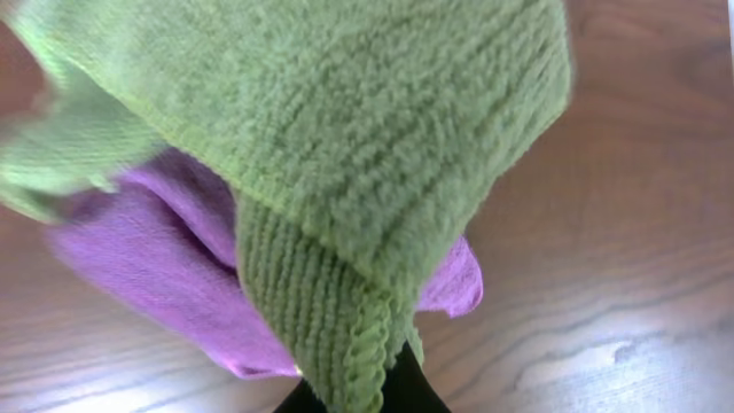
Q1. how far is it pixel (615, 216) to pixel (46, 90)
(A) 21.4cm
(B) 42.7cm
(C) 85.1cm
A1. B

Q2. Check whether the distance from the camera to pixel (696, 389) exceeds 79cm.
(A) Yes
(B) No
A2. B

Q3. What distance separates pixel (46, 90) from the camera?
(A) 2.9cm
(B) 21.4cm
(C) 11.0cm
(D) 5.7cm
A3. B

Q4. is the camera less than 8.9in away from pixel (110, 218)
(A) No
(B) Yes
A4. B

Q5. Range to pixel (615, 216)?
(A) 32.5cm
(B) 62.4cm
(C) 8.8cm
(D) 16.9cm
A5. A

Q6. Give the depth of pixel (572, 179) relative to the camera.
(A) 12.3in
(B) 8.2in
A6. A

